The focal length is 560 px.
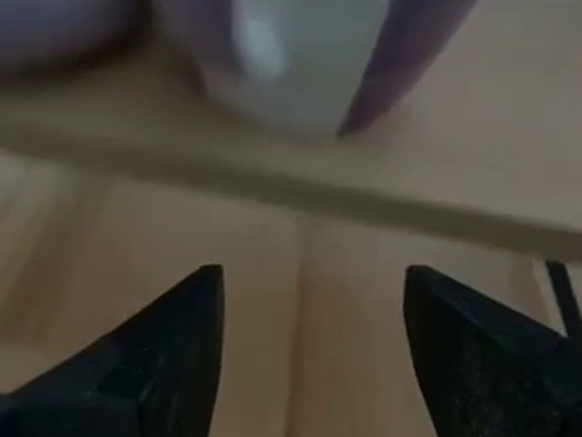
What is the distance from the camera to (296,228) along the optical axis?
0.321 meters

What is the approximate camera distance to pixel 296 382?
257mm

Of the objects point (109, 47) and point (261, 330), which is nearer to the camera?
point (109, 47)

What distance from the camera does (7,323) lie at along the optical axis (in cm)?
24.9

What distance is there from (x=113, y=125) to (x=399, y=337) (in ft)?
0.643

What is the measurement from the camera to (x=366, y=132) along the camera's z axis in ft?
0.501

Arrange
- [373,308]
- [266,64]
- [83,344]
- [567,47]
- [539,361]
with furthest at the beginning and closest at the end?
[373,308] > [83,344] > [567,47] > [266,64] > [539,361]

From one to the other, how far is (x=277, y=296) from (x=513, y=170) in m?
0.160

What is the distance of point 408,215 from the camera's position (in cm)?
14.0

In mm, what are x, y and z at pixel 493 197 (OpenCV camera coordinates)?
(51, -5, 143)

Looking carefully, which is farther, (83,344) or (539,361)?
(83,344)

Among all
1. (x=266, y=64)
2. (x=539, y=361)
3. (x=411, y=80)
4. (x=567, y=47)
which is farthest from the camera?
(x=567, y=47)

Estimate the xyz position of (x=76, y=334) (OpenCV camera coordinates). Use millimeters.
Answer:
(-98, 52, 252)

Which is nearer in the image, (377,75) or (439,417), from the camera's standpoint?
(439,417)

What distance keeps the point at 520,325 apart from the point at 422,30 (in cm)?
7.0

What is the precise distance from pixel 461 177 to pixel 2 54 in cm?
11.7

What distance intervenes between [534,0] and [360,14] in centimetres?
16.9

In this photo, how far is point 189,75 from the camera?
15.6 centimetres

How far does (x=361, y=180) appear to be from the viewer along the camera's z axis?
13.9cm

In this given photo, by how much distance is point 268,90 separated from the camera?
5.24 inches

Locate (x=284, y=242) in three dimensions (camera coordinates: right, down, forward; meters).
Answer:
(-0.004, 0.013, 0.313)

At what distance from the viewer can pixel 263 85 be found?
13.0 centimetres

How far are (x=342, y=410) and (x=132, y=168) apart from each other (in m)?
0.164
